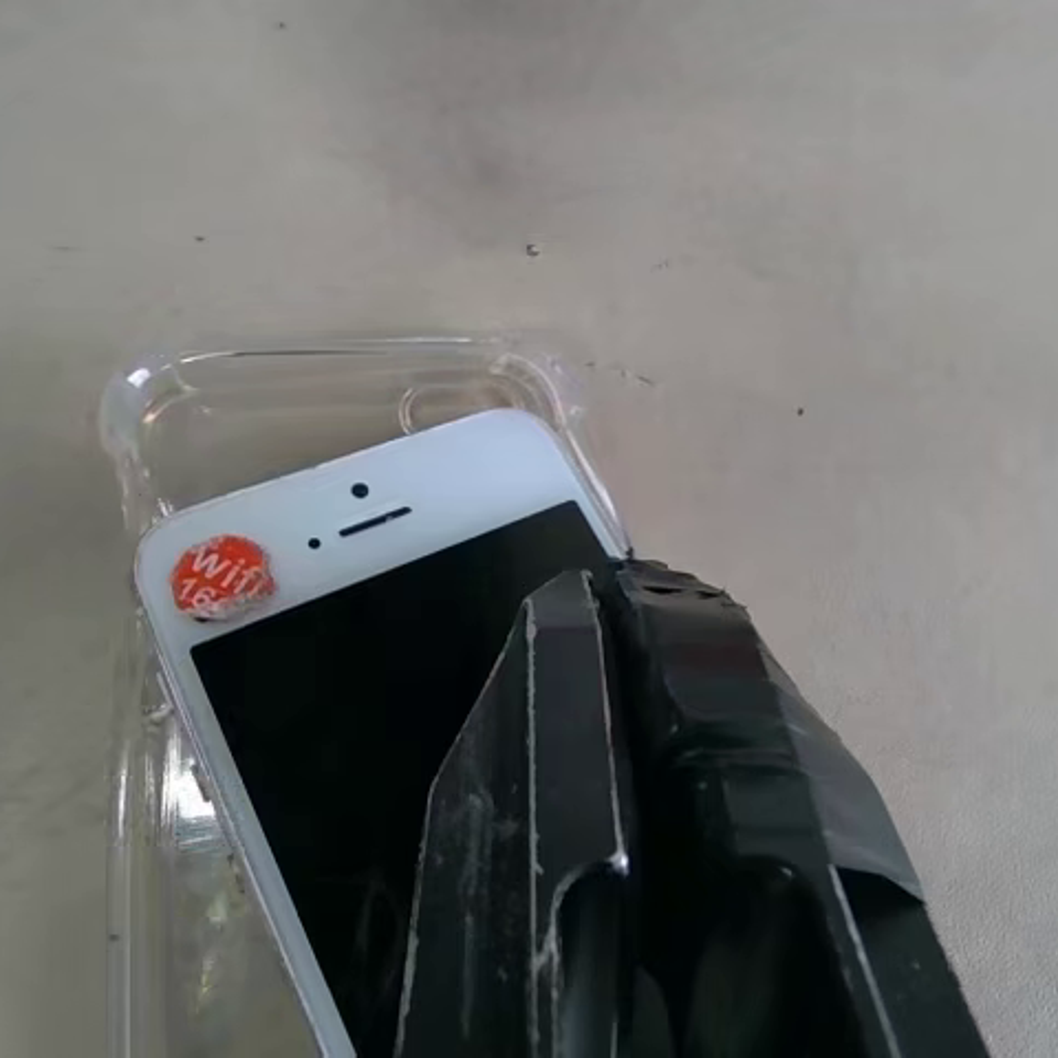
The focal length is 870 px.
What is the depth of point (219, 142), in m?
0.130
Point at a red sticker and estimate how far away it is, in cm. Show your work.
Pixel: (221, 574)
Edges: (177, 599), (265, 555)
Span in pixels = sqrt((265 - 177)^2 + (599 - 555)^2) = 98 px
True span ≈ 1.1 cm
Depth = focal length * true span / span in pixels = 870 * 1.1 / 98 = 9.8 cm
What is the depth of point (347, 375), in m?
0.121
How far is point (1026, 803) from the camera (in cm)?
10.9
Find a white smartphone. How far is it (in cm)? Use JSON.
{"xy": [333, 605], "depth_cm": 10.0}
